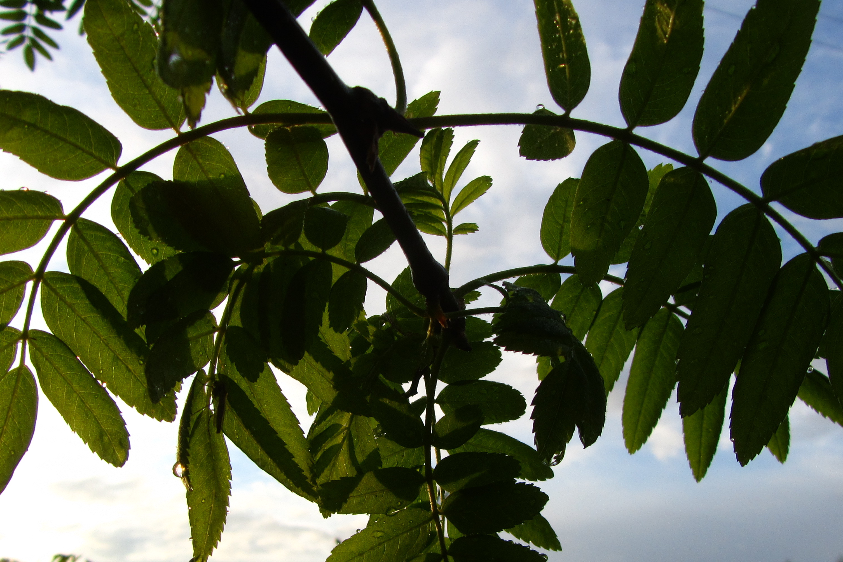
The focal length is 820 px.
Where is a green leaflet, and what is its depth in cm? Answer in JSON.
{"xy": [727, 306], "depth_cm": 15.8}
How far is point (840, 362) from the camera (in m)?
0.15
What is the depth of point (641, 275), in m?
0.16
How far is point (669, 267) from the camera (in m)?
0.16
